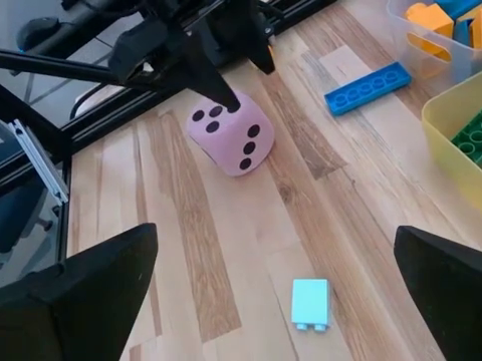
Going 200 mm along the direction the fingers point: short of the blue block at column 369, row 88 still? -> yes
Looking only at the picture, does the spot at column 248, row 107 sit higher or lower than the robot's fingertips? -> higher
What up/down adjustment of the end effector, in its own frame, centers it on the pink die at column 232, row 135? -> down by 24 mm
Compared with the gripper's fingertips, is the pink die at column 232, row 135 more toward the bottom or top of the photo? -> top
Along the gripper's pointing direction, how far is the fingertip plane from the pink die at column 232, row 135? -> ~264 mm
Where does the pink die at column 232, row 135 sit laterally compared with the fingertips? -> left by 29 mm
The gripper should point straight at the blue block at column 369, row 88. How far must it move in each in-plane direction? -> right by 134 mm and up by 23 mm
